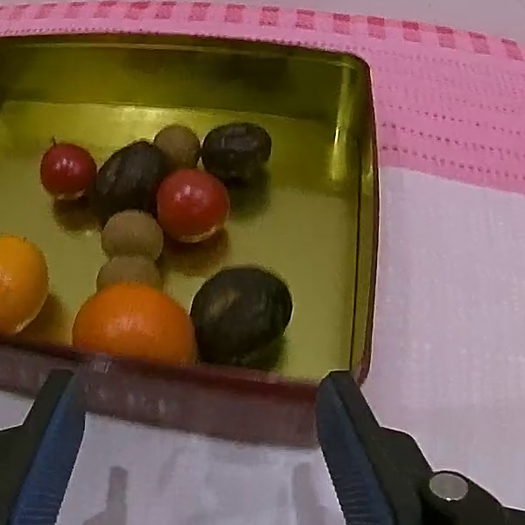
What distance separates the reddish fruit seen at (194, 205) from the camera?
approx. 21.8 cm

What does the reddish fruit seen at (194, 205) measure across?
approx. 3.0 cm

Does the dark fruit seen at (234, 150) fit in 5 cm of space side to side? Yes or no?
yes

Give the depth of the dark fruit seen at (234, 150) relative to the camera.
approx. 23.9 cm

